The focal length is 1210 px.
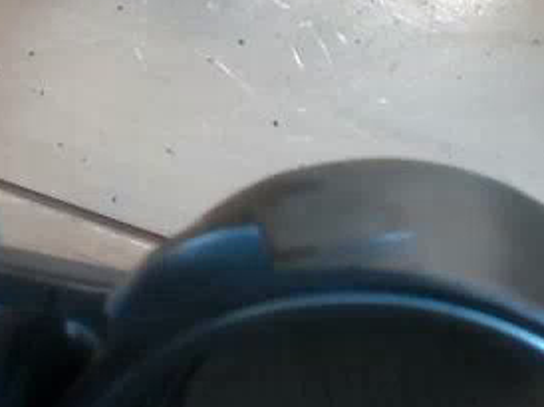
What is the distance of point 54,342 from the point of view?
0.336 feet

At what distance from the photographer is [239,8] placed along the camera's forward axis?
0.267 metres

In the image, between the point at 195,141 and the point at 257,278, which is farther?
the point at 195,141

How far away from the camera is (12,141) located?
12.11 inches

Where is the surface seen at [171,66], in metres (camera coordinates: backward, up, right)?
(-0.280, 0.032, -0.023)

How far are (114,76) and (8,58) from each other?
29mm

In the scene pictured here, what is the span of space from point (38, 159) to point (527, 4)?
0.430ft

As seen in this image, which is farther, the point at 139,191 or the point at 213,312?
the point at 139,191

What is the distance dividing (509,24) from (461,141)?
0.094 ft

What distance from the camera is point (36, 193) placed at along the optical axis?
311 mm

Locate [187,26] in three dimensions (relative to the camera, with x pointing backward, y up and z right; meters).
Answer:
(-0.274, 0.040, -0.019)

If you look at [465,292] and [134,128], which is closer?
[465,292]

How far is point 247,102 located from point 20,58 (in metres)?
0.060

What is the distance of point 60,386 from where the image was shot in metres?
0.104

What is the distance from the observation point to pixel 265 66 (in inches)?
10.64

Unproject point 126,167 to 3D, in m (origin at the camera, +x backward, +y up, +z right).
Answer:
(-0.297, 0.009, -0.035)

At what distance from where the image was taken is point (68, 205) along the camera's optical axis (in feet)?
1.015

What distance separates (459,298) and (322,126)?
0.174 metres

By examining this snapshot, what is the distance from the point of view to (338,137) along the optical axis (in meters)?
0.269

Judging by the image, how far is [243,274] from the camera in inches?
4.05

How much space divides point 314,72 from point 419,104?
2.5cm
